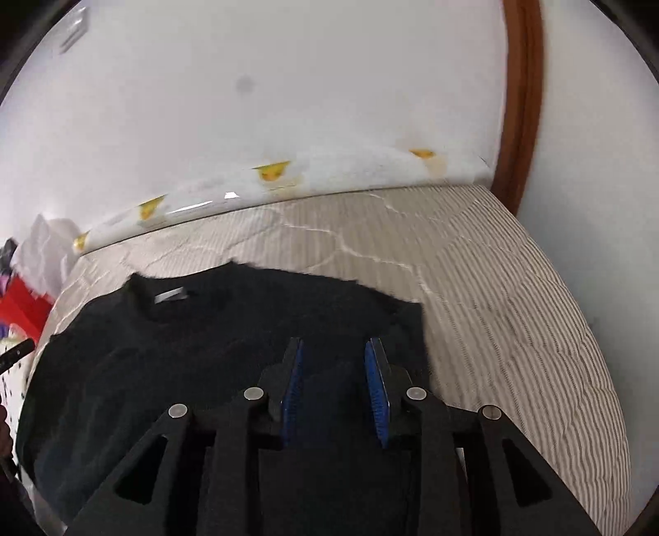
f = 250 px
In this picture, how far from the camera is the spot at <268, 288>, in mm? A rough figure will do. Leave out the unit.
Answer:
264
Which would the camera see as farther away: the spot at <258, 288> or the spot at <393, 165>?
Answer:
spot at <393, 165>
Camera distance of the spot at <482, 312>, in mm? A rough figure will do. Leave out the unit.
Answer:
241
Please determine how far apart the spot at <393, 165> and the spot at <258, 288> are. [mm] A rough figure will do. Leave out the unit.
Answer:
307
